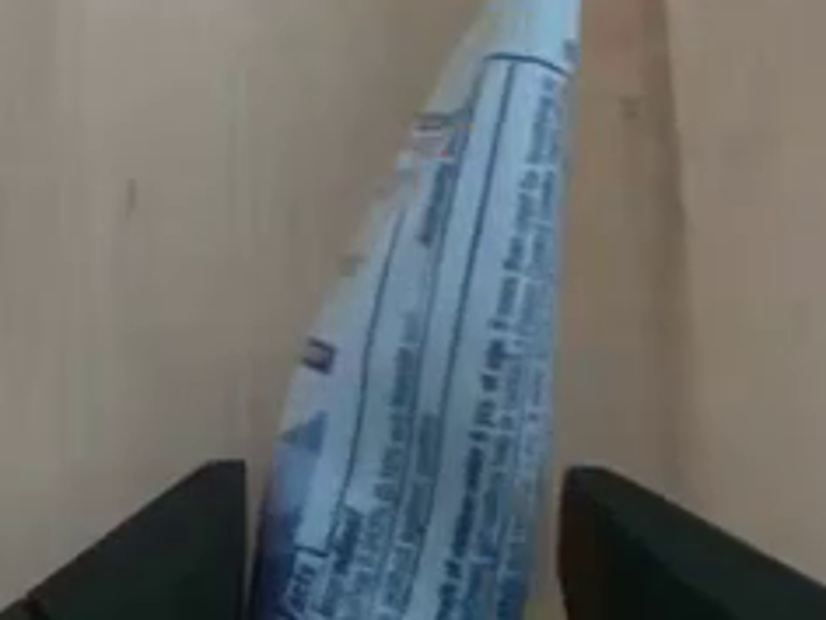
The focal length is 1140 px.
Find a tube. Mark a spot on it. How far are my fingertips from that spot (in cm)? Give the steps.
Where the fingertips would meet: at (431, 503), depth ≈ 10.9 cm
Tube: at (411, 446), depth ≈ 9.4 cm
Forward = object depth - fingertip depth = 9.4 - 10.9 = -1.5 cm
Right of the fingertips ≈ -0.3 cm
Down from the fingertips ≈ -0.7 cm
Straight-line distance = sqrt(forward^2 + right^2 + down^2) = sqrt((-1.5)^2 + (-0.3)^2 + (-0.7)^2) = 1.7 cm
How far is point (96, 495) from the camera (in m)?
0.12
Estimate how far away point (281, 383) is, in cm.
11.7
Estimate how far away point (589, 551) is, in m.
0.10
